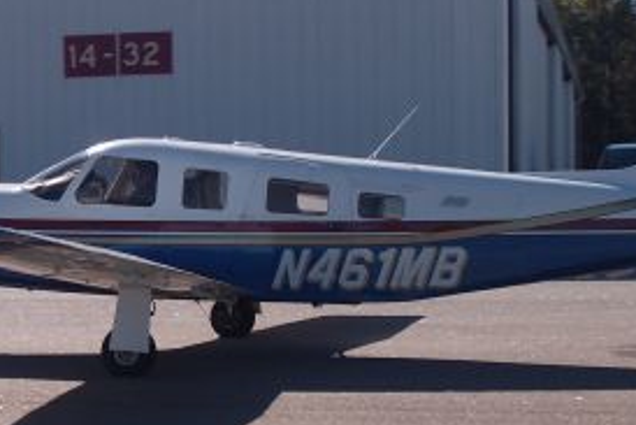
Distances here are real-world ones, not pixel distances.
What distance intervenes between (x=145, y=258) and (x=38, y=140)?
1390 cm

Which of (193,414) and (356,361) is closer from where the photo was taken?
(193,414)

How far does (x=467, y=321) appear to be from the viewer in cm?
1701

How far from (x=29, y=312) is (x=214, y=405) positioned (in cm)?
697

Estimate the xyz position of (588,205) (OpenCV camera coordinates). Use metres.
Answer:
(2.25, -0.06, 13.34)

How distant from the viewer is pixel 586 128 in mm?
80125

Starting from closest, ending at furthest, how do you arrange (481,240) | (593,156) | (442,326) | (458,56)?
(481,240)
(442,326)
(458,56)
(593,156)

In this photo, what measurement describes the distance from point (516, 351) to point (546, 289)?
6.70 metres

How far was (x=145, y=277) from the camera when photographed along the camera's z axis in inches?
493

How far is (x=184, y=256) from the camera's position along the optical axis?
45.2 feet

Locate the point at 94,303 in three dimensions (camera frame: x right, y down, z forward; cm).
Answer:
(-270, 109, 1883)

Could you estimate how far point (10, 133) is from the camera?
27.3m

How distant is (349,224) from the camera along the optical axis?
535 inches

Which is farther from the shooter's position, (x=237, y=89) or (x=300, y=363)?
(x=237, y=89)

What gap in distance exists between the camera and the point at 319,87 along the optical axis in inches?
1034

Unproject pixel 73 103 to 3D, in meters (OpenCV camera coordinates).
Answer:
(-4.23, -1.89, 27.01)

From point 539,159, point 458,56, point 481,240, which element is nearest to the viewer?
point 481,240

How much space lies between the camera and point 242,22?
87.1 feet

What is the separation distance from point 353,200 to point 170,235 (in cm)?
165

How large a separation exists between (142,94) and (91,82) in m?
0.96

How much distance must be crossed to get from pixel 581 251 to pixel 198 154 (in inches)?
135

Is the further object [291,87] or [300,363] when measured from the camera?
[291,87]

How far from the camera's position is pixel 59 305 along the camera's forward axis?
18.7 metres
